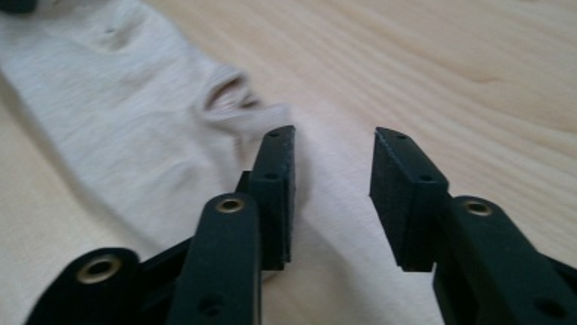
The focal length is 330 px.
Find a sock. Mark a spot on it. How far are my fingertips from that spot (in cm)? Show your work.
Where the fingertips would meet: pixel (333, 162), depth ~ 11.2 cm
Sock: pixel (148, 117), depth ~ 15.2 cm
Forward = object depth - fingertip depth = 15.2 - 11.2 = 4.0 cm
Right of the fingertips ~ -8.3 cm
Down from the fingertips ~ -1.9 cm
Total distance = sqrt(forward**2 + right**2 + down**2) = sqrt(4.0**2 + (-8.3)**2 + (-1.9)**2) = 9.4 cm
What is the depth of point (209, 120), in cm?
14.2
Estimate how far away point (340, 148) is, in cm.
15.6
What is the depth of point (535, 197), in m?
0.145
